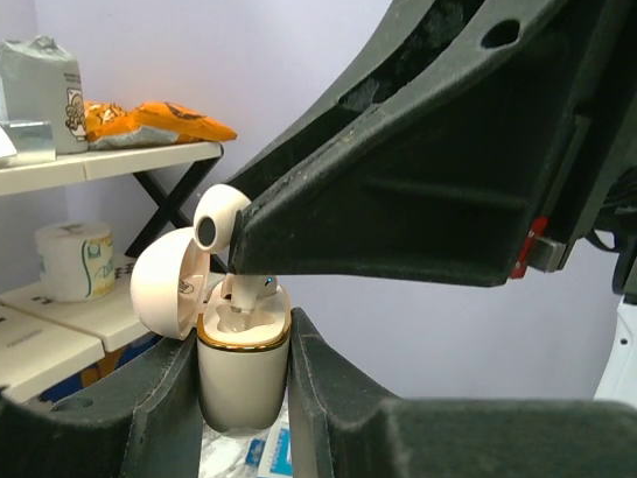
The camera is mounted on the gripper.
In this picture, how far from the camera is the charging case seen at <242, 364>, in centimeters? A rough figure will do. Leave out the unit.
10
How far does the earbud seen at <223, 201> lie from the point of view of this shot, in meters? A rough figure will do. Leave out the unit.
0.11
